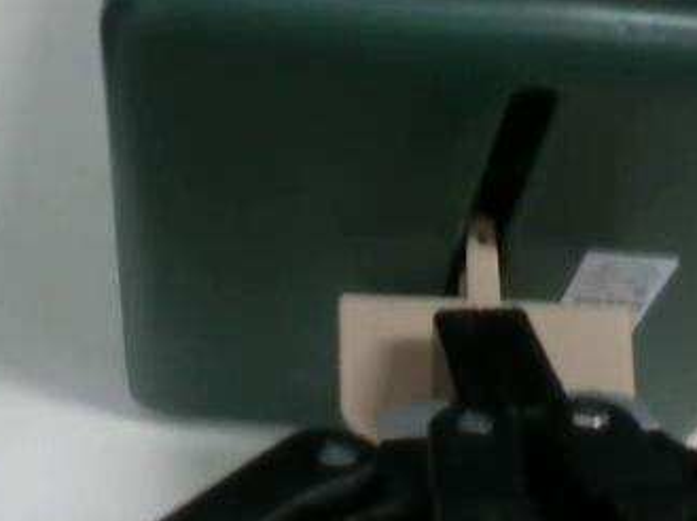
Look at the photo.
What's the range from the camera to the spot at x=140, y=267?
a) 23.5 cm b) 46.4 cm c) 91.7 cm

a) 23.5 cm

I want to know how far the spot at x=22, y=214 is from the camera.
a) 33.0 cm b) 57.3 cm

a) 33.0 cm

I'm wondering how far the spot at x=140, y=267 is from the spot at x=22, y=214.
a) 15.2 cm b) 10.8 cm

b) 10.8 cm

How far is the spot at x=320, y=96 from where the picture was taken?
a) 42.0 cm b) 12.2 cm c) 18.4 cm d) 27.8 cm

c) 18.4 cm

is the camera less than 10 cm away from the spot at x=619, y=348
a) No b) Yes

a) No

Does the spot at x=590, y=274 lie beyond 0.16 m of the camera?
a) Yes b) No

a) Yes

